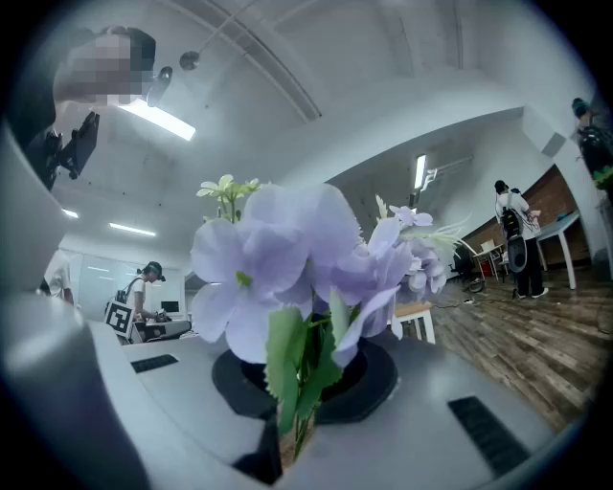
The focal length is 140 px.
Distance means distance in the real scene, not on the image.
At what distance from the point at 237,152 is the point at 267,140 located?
2.045 feet

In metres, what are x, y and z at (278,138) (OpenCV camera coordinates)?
(-0.522, -1.827, 2.174)

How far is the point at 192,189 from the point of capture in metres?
2.688

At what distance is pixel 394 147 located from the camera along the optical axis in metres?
1.172

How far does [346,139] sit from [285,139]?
3.910ft

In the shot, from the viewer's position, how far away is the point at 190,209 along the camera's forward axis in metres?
3.163

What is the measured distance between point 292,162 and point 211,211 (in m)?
2.895

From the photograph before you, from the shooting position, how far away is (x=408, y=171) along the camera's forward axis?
3.291m

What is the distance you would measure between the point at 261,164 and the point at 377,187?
3.305 metres

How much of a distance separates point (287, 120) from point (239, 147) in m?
0.980

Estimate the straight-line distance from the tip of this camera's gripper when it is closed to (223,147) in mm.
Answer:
3034

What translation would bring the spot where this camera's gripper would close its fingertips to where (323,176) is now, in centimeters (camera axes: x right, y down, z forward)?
(18.1, -81.9, 146.9)

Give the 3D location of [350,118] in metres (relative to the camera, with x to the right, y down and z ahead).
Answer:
(0.552, -1.646, 1.515)

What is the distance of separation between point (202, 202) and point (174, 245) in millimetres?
2434

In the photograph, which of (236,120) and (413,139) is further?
(236,120)

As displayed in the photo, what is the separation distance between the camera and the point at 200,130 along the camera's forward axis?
1649 mm

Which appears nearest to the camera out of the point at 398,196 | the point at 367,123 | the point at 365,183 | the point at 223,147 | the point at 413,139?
the point at 413,139

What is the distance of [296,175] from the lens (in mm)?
1829

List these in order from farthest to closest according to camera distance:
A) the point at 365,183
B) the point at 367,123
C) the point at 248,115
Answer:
the point at 365,183, the point at 248,115, the point at 367,123

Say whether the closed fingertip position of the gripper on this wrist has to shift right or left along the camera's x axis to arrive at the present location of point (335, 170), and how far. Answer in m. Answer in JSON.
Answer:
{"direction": "right", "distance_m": 0.312}

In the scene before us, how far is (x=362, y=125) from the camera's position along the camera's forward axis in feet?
4.598

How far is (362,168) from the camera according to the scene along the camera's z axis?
1416 mm

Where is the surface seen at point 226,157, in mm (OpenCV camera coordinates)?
(-1538, -1613, 2279)

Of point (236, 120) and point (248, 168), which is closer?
point (236, 120)

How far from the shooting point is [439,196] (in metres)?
4.138

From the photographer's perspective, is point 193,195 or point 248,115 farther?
point 193,195
